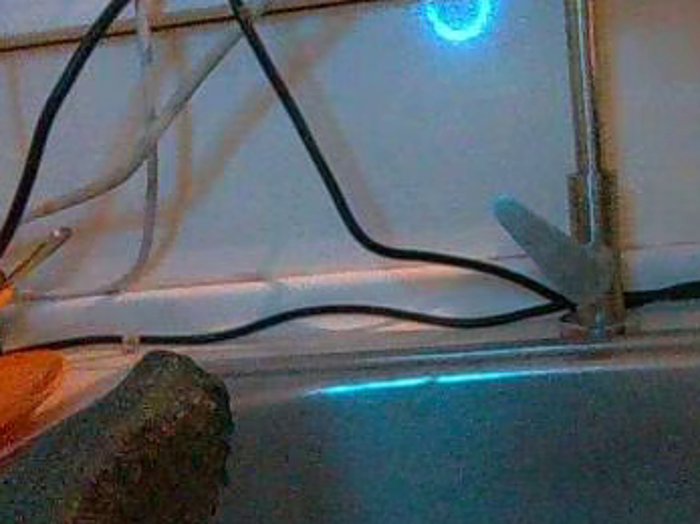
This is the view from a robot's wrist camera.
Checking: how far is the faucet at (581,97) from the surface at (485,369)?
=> ~14.5 cm
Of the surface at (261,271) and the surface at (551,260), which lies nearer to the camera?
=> the surface at (551,260)
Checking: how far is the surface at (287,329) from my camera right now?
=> ~49.8 cm
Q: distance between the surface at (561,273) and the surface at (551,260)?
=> ~0.8 cm
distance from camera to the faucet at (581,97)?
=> ~40.2 cm
